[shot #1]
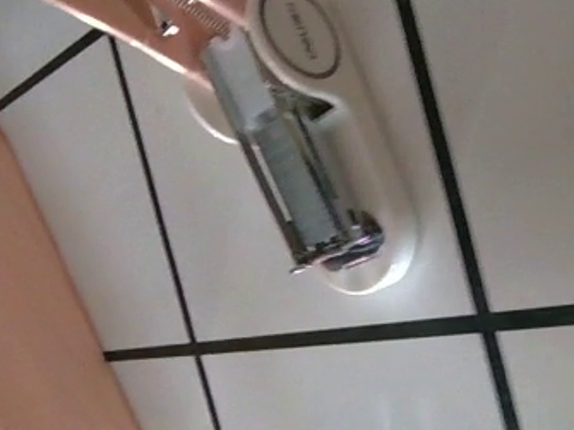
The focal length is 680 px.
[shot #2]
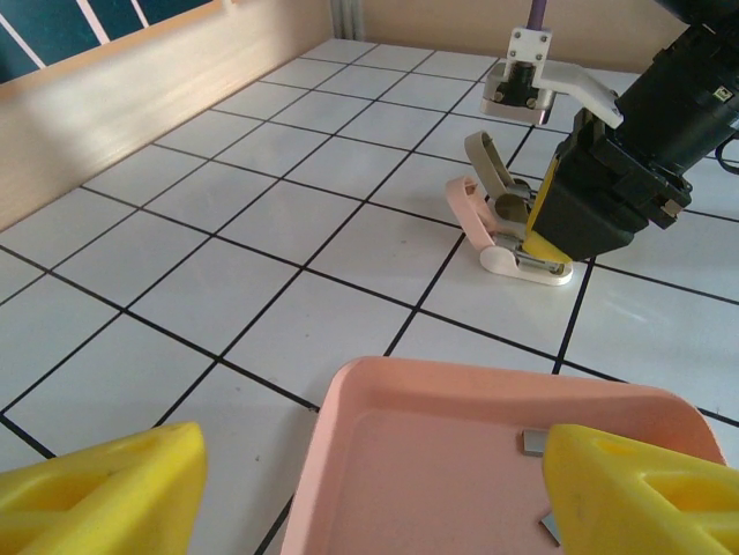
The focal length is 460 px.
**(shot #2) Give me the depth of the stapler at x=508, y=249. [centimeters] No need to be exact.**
33

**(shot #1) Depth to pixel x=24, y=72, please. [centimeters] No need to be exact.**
25

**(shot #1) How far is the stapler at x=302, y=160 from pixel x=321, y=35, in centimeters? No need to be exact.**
3

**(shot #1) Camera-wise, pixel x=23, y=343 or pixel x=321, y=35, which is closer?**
pixel x=321, y=35

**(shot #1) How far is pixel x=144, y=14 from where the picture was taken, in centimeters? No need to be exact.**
14

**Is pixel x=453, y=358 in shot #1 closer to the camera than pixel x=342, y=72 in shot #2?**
yes

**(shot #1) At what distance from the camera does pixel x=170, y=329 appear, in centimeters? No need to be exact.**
21

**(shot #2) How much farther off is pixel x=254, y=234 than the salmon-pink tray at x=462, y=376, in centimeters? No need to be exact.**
16

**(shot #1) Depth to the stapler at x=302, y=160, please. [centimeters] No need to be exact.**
14

